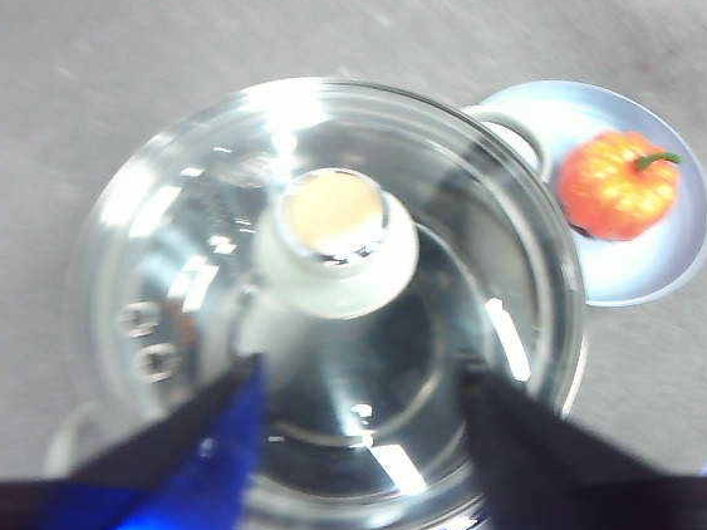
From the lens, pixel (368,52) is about 52.6 centimetres away.
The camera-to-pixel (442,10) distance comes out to 55.0 centimetres.
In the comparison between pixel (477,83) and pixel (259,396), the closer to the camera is pixel (259,396).
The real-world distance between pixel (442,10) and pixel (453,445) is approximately 54.2 centimetres.
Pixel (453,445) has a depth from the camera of 8.8 centimetres.
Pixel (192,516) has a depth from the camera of 5.4 centimetres.
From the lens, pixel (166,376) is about 27.7 centimetres away.
